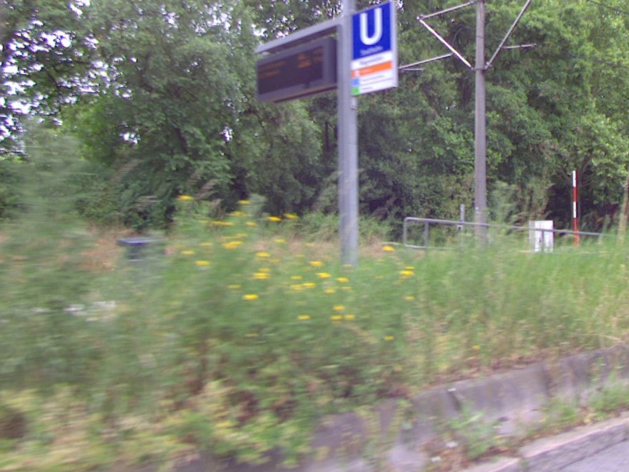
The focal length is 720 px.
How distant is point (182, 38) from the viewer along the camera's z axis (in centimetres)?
1998

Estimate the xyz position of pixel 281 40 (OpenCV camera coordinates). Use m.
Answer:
(-0.42, -2.43, 9.24)

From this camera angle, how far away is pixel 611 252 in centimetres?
647

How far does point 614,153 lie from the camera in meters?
41.8

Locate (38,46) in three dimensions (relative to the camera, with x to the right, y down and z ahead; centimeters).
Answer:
(-806, -536, 2161)

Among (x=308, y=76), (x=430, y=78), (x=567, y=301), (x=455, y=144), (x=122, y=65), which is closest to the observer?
(x=567, y=301)

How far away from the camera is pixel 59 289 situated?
3.34 metres

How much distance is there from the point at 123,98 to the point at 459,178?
14.1m

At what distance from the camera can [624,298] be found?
591cm

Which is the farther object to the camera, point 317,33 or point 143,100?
point 143,100

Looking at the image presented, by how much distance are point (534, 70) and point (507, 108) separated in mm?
4007

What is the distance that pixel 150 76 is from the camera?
1971 centimetres

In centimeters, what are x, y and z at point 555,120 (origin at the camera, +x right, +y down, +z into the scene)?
(1151, -529, 3343)

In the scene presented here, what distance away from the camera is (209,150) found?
2521 cm

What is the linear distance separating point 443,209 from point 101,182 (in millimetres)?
13244

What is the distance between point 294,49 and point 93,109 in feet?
63.0

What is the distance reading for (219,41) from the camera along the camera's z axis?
20.2 meters

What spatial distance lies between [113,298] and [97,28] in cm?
1577

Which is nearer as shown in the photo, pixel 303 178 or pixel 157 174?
pixel 157 174

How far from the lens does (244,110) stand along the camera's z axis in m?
23.7

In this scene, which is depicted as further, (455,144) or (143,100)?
(455,144)

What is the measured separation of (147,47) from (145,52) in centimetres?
108

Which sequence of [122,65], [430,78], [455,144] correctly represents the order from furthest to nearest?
[455,144] → [430,78] → [122,65]
